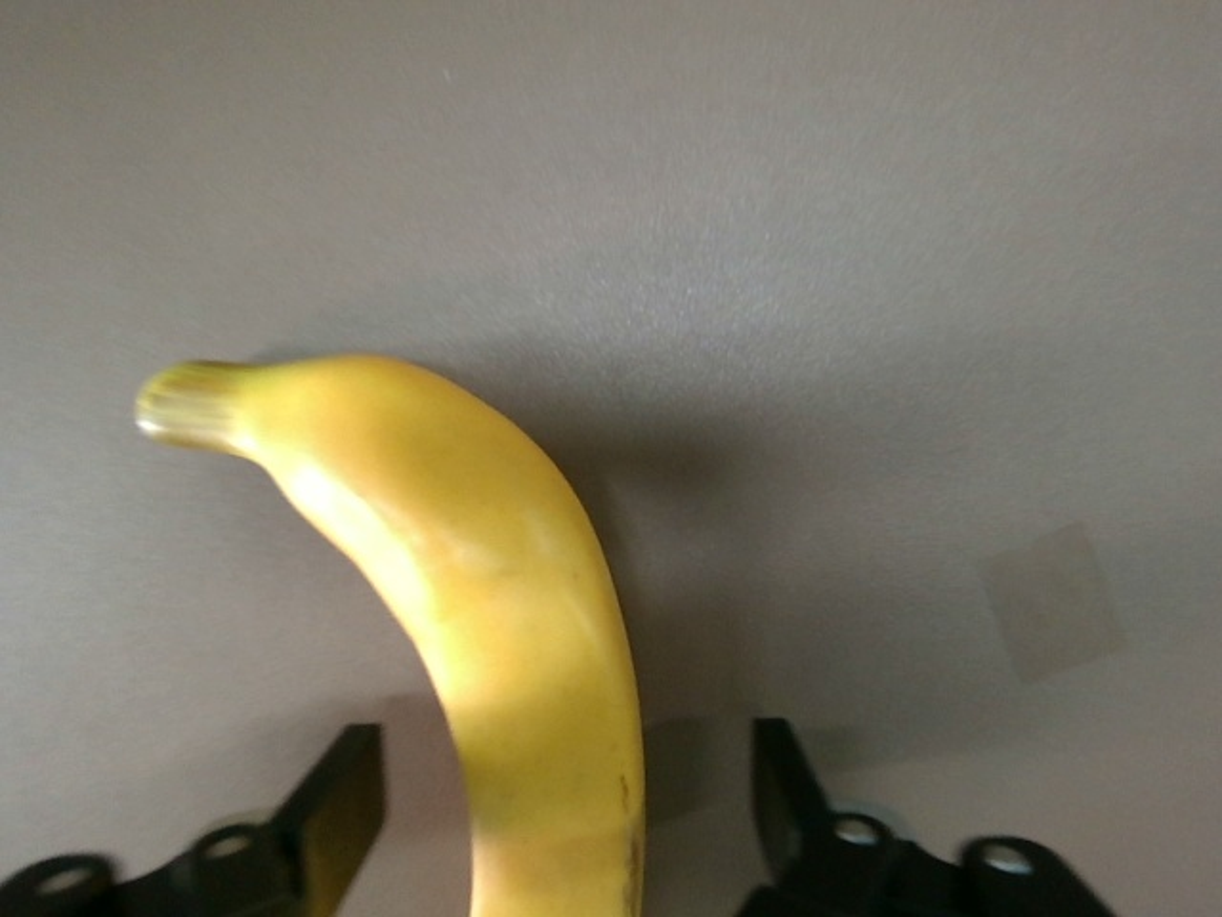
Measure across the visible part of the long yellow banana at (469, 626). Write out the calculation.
Physical span ≈ 11.2 cm
Edges: (291, 363), (641, 878)
Apparent span = √((641 − 291)² + (878 − 363)²) = 623 px
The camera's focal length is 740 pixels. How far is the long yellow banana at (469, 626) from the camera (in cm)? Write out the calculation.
Distance = focal length × physical span ÷ apparent span = 740 × 11.2 ÷ 623 = 13.3 cm
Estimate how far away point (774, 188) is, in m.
0.142
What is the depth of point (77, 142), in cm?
14.6
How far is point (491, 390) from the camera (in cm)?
15.1
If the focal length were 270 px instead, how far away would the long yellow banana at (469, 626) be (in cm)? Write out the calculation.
Distance = focal length × physical span ÷ apparent span = 270 × 11.2 ÷ 623 = 4.9 cm
